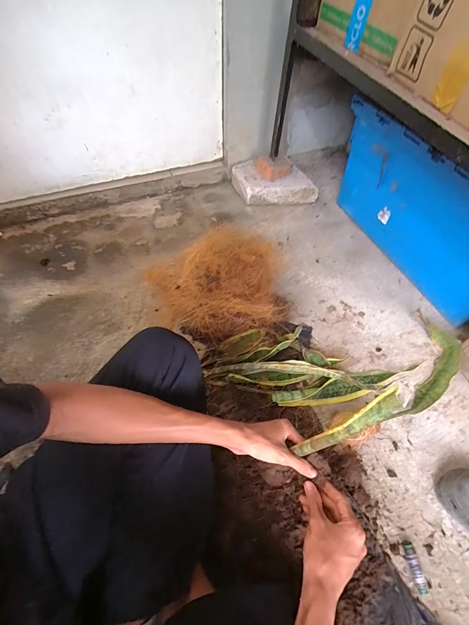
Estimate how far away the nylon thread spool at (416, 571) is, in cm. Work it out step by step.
Edge pixels: (405, 541), (425, 594)
True size ≈ 9.1 cm
Apparent size = √((425 − 405)² + (594 − 541)²) = 57 px
Focal length ≈ 310 px
Distance from the camera = focal length × true size ÷ apparent size = 310 × 9.1 ÷ 57 = 49.5 cm
